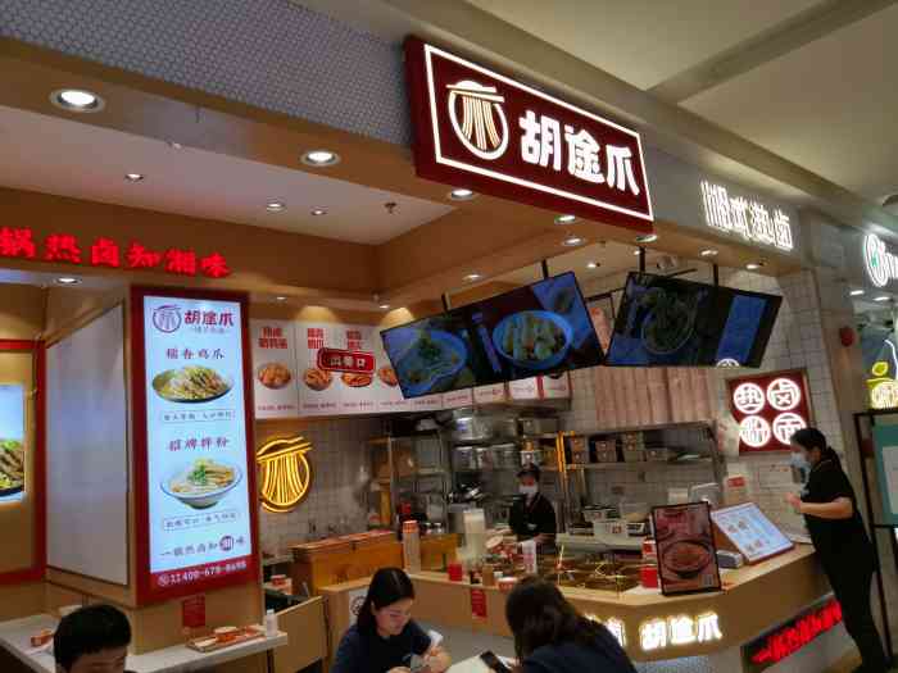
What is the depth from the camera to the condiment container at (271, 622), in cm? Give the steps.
Edges: (269, 609), (272, 635)
Physical size across the line of sight: about 13.2 cm
Size in the image = sqrt((272 - 269)^2 + (635 - 609)^2) = 26 px
Focal length: about 700 px
Depth = focal length * physical size / size in the image = 700 * 13.2 / 26 = 355.4 cm
